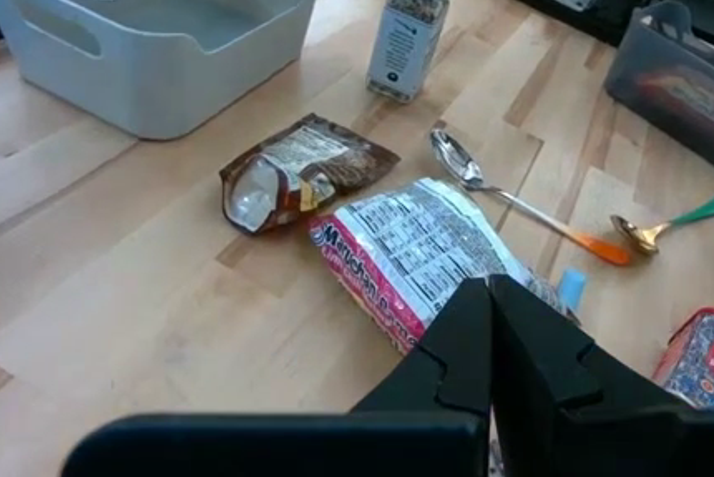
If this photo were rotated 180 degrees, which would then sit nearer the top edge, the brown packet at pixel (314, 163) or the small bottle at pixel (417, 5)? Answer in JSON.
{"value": "the brown packet"}

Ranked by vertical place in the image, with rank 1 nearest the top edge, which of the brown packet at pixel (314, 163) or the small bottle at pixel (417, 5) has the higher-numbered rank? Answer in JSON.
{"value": "the brown packet"}

